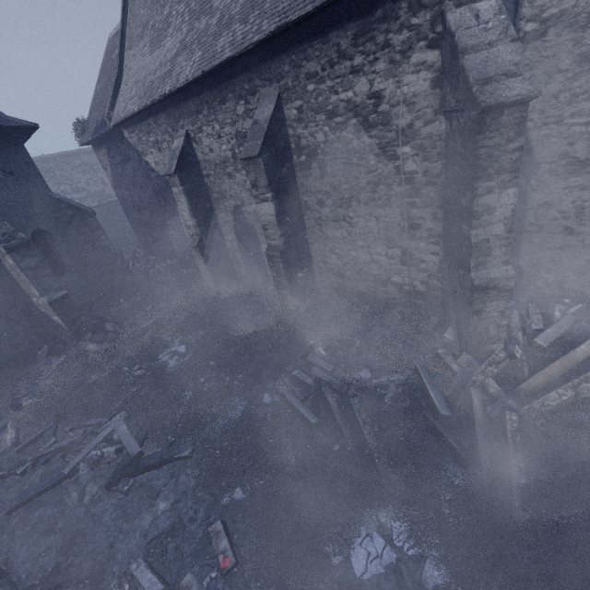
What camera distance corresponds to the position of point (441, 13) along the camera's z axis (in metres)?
4.62

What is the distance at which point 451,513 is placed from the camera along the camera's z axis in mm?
3846

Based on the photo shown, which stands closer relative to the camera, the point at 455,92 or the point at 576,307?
the point at 455,92

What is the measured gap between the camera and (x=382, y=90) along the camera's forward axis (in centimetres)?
567

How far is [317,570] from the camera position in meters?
3.77

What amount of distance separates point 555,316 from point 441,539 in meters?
5.37

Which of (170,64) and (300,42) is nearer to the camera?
(300,42)

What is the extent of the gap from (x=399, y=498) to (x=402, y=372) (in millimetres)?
2664

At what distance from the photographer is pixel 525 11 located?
5.62 meters

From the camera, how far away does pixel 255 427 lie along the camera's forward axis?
235 inches

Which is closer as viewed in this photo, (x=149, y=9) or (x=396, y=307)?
(x=396, y=307)

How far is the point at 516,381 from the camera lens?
216 inches

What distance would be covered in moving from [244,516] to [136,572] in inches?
62.5

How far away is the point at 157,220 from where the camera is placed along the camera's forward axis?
16266mm

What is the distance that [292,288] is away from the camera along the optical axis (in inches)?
342

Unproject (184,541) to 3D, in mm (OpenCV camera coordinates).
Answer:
(-1680, 3762, 4500)

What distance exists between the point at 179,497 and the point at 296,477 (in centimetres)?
214

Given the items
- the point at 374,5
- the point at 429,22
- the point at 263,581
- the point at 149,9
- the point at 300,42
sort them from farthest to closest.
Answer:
1. the point at 149,9
2. the point at 300,42
3. the point at 374,5
4. the point at 429,22
5. the point at 263,581

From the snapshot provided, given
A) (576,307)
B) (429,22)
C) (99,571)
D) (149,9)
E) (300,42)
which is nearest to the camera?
(99,571)

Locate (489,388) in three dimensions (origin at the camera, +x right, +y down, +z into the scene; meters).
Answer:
(3.46, 1.67, 5.27)

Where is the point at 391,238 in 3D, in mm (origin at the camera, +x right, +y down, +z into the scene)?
(2311, -1360, 7078)

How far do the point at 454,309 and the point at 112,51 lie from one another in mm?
20307

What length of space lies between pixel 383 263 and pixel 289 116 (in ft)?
14.1
